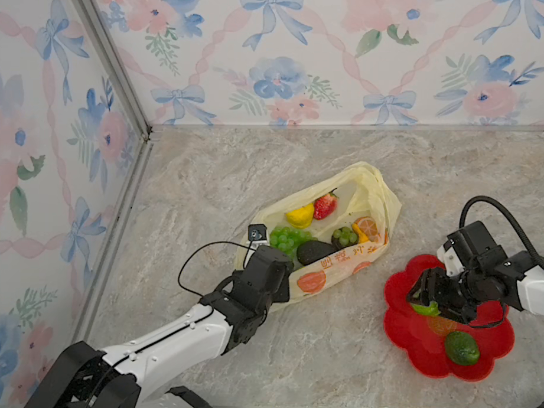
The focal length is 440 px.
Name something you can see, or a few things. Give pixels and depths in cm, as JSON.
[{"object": "dark green avocado", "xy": [460, 345], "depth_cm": 80.2}, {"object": "pale yellow plastic bag", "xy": [326, 232], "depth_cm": 101.8}, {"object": "purple mangosteen green calyx", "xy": [344, 237], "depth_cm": 94.9}, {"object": "dark avocado in bag", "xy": [308, 251], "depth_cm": 93.5}, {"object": "red fruit in bag", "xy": [324, 206], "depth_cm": 102.0}]
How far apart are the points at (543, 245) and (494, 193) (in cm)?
16.6
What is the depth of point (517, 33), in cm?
104.0
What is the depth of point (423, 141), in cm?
120.5
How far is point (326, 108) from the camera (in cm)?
121.5
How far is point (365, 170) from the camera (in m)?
0.974
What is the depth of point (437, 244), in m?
1.002
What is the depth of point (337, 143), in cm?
119.9
